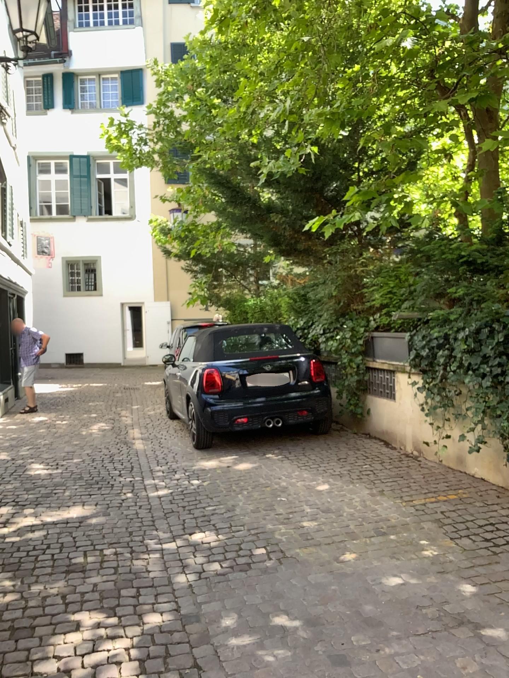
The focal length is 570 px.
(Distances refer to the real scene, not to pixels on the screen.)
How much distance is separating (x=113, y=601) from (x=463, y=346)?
10.5 ft

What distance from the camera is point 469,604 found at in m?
2.73

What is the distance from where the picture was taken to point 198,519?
13.5ft

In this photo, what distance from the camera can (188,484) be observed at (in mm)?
4941

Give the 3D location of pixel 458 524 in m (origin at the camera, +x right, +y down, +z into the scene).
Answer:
(1.36, 1.25, 3.78)

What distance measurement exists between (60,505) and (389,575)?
8.72ft

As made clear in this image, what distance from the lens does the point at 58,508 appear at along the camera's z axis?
174 inches

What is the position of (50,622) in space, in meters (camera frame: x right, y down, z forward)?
(-0.98, 1.36, 2.69)

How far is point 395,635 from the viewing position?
2502 millimetres

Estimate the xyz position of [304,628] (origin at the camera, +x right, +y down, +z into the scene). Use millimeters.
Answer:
(227, 1339, 2604)

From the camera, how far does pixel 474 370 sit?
4.54 meters

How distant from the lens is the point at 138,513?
4.26m

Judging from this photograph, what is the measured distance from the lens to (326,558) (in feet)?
11.0

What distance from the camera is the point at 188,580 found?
3.14m
